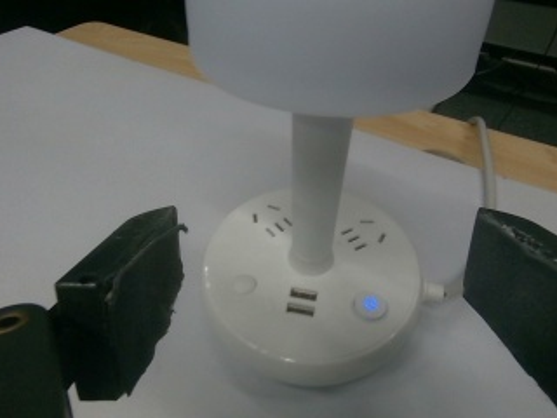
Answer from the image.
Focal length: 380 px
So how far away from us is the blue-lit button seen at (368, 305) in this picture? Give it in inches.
7.1 inches
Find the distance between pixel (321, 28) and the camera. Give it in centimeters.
8.4 centimeters
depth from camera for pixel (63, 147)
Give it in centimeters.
32.1 centimeters
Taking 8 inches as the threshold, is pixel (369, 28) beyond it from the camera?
No
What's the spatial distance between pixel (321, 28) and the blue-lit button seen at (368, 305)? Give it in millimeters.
134 millimeters
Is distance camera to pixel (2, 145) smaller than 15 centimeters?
No
